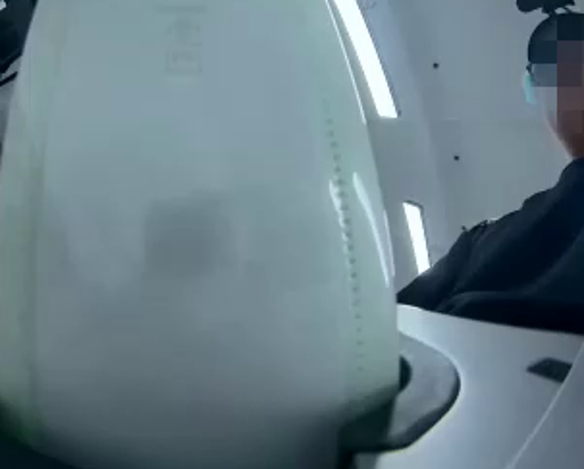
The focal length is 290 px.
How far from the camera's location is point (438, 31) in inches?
82.27

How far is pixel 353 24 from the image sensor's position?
1.753m

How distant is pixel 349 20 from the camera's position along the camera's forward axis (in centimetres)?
174.4

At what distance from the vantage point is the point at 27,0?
3.204 ft

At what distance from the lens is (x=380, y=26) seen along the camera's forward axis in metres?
2.241

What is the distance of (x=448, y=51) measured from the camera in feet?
7.179

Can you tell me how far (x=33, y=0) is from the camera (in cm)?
102.5

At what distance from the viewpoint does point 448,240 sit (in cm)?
370.4

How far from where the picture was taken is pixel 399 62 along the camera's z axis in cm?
244.7

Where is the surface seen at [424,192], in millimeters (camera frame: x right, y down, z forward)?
(1526, -422, 3394)
